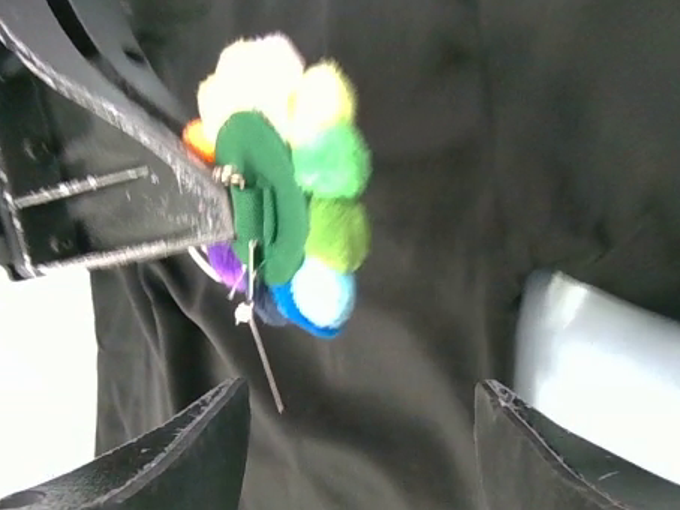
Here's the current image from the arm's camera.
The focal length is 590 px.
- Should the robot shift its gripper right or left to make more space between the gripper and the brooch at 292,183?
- right
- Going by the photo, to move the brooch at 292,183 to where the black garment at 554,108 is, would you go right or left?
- right
